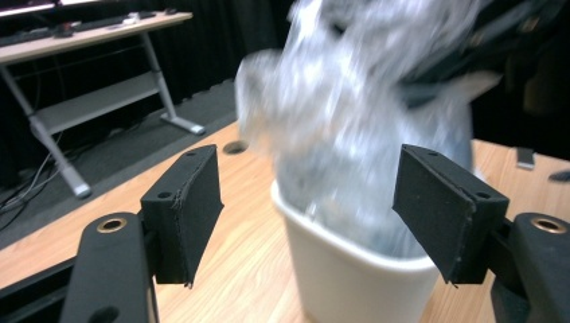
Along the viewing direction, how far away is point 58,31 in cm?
Somewhere near 152cm.
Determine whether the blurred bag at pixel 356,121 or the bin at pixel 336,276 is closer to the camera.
The blurred bag, I think.
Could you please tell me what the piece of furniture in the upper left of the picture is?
It is a desk with a light top and metal legs.
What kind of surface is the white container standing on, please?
A light wood-look tabletop
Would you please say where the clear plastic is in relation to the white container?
The clear plastic is partly inside the white container and sticks up out of its top.
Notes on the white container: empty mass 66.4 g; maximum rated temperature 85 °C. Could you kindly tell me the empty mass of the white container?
The empty mass of the white container is 66.4 g.
